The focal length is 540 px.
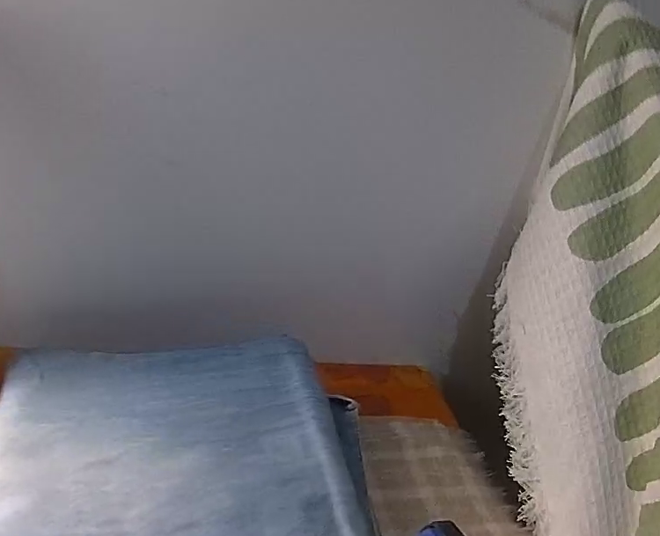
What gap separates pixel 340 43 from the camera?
407 mm

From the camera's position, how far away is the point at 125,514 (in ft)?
0.93

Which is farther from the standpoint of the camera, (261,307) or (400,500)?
(261,307)

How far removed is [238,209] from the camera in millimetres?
450

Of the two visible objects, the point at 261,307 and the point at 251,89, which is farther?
the point at 261,307

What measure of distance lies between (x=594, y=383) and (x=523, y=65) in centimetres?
27.1

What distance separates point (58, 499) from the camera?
0.28 m

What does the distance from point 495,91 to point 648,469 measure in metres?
0.33

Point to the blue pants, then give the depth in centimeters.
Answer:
[180, 502], 30.0 centimeters

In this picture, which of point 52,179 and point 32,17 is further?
point 52,179

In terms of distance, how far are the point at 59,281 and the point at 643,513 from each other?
1.727ft

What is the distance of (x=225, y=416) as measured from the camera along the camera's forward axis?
37.7 centimetres

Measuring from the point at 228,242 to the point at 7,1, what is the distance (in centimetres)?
27.1

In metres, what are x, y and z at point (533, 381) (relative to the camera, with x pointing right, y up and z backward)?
(0.173, -0.085, -0.423)

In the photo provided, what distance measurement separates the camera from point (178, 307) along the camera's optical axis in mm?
476

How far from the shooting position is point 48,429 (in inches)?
13.09

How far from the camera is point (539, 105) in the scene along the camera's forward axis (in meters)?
0.47

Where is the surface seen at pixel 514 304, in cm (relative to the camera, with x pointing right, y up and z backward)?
(16.5, -2.7, -46.3)
